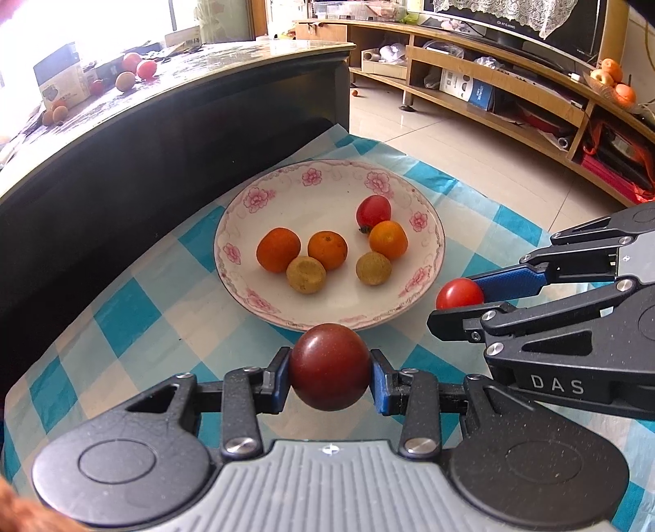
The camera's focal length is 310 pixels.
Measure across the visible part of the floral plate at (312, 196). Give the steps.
Actual span ≈ 17.6 cm
Edge pixels: (214, 246), (444, 244)
Span in pixels = √((444 − 214)² + (246 − 244)²) = 230 px
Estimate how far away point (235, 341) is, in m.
0.21
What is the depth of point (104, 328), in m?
0.21
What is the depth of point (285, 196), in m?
0.28
